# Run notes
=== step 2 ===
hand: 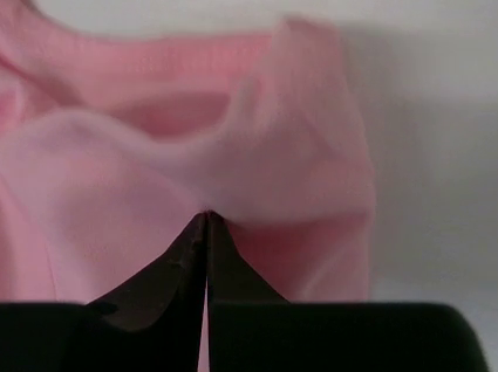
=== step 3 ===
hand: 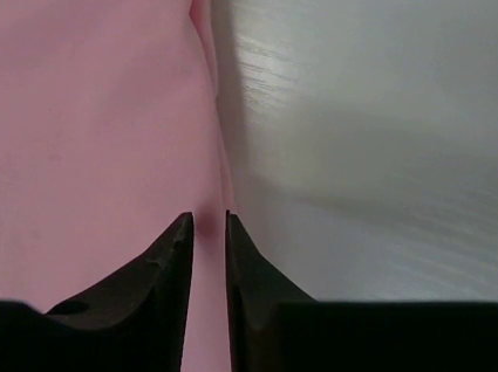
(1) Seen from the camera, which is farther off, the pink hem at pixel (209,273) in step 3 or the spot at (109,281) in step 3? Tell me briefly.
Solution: The pink hem at pixel (209,273) in step 3.
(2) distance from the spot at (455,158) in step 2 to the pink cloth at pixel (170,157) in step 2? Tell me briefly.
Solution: Close to 85 mm.
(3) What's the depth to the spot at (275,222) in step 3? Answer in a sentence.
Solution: It's 182 mm away.
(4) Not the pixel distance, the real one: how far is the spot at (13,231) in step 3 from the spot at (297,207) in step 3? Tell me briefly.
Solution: Just about 112 mm.
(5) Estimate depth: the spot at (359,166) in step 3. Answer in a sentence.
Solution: I'd say 170 mm.
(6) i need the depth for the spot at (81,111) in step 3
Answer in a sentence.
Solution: It's 158 mm away.
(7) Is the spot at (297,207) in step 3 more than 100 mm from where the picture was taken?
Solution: Yes
